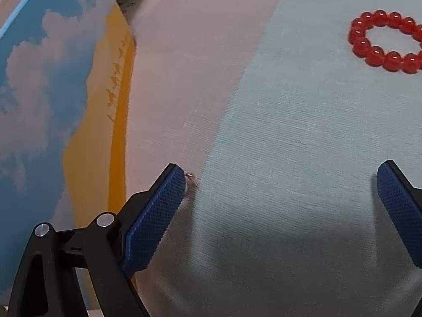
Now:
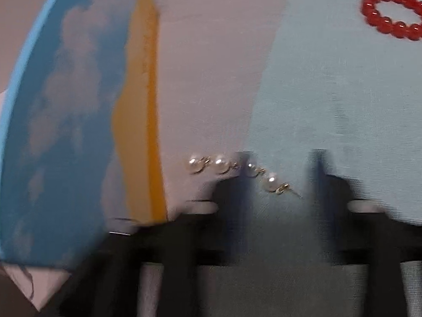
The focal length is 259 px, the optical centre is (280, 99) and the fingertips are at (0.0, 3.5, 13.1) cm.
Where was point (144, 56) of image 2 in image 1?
[113, 87]
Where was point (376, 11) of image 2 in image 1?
[366, 40]
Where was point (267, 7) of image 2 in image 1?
[241, 38]
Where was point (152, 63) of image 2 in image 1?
[122, 95]
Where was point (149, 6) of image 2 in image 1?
[123, 34]
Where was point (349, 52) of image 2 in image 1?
[329, 91]
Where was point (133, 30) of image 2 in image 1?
[98, 61]
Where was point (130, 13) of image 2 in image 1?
[96, 42]
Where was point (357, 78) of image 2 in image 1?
[334, 123]
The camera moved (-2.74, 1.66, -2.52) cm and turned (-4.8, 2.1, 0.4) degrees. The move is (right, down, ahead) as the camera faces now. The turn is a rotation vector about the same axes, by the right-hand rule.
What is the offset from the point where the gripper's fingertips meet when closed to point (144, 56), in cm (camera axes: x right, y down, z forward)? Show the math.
In image 1: (113, 87)
Lens distortion: too large to triangulate
Depth ≈ 17.6 cm
Right of the camera ≈ -10.4 cm
Down from the camera ≈ -3.3 cm
From the fingertips = (right, down, depth) - fingertips = (-10.4, -3.3, 17.6) - (0.0, 3.5, 13.1) = (-10.4, -6.8, 4.5) cm
Between the fingers? no
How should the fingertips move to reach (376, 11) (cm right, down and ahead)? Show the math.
In image 1: (366, 40)
Lens distortion: too large to triangulate
Depth ≈ 20.9 cm
Right of the camera ≈ 8.5 cm
Down from the camera ≈ -7.8 cm
From the fingertips = (right, down, depth) - fingertips = (8.5, -7.8, 20.9) - (0.0, 3.5, 13.1) = (8.5, -11.3, 7.8) cm
Between the fingers? no
